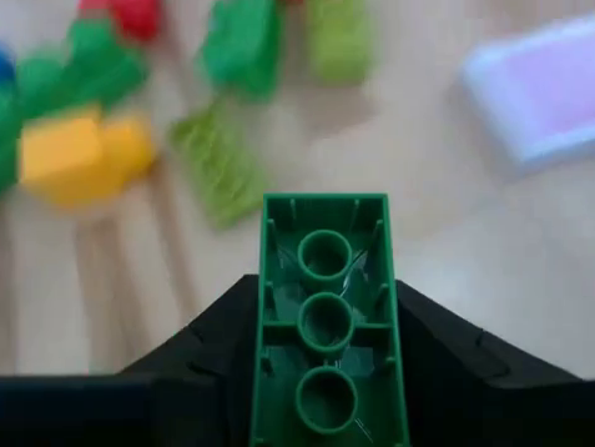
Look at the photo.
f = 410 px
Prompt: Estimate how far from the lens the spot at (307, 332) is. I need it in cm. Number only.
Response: 8.9

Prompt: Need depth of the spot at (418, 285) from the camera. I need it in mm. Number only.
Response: 185

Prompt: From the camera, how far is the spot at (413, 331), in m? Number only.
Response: 0.081

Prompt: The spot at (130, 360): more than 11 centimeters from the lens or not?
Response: Yes

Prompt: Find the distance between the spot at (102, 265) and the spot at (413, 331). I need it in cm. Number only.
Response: 16.6

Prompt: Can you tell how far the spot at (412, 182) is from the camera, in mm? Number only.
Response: 206

